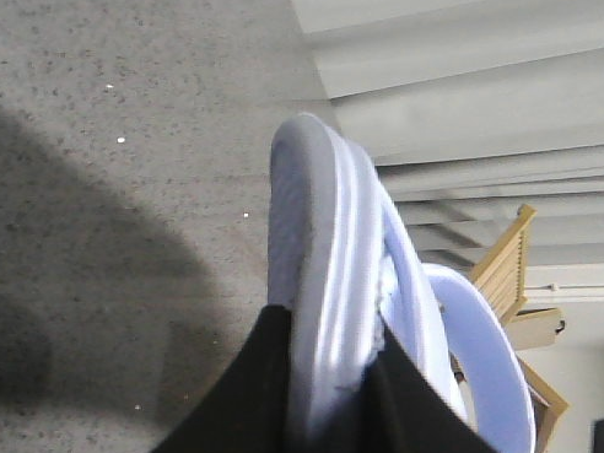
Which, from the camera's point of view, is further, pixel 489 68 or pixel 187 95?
pixel 489 68

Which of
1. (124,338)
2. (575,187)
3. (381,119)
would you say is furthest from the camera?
(575,187)

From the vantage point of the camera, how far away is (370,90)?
2.611 ft

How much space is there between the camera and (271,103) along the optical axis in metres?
0.559

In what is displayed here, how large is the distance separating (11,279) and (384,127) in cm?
69.9

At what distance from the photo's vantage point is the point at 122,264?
1.017 ft

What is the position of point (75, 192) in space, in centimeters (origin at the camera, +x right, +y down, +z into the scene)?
(-10.2, -1.6, 27.6)

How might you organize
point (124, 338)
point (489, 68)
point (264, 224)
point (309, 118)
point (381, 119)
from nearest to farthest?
point (309, 118) < point (124, 338) < point (264, 224) < point (489, 68) < point (381, 119)

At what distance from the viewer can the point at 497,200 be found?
1.086 meters

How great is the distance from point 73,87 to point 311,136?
0.194m

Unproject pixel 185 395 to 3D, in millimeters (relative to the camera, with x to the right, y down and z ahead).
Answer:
(-68, 100, 372)

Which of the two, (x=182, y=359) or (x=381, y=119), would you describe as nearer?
(x=182, y=359)

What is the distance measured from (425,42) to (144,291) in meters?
0.521

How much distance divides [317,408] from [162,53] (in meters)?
0.312

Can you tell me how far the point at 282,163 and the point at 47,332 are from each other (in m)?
0.169

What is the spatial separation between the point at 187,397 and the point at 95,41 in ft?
0.688

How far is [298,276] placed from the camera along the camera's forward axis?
10.0 cm

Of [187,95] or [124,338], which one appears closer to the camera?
[124,338]

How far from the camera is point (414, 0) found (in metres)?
0.638

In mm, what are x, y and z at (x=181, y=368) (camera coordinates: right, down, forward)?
(-71, 83, 367)

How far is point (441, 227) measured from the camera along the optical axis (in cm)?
120.0

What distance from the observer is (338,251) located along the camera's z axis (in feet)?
0.322

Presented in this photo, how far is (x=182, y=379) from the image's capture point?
1.207 feet
